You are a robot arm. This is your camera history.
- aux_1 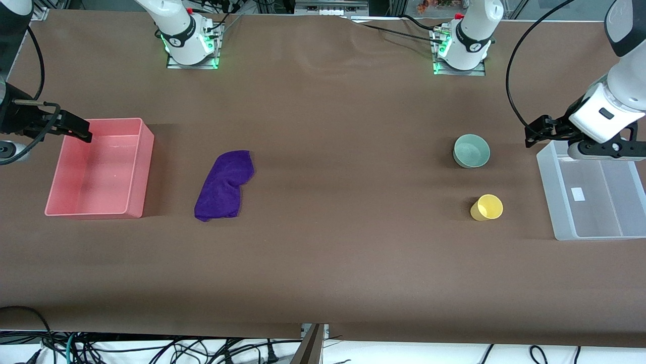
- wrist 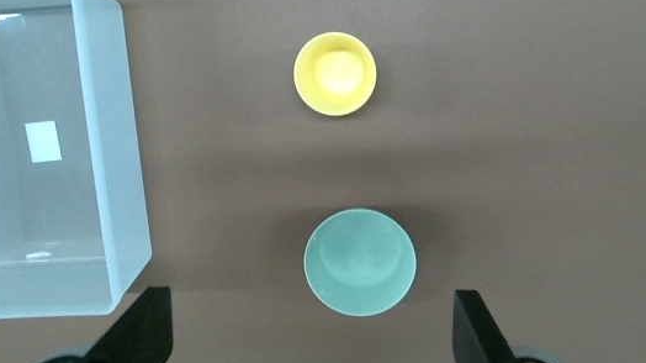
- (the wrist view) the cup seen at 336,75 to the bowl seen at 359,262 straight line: 21.6 centimeters
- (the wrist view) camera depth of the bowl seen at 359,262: 54.8 centimeters
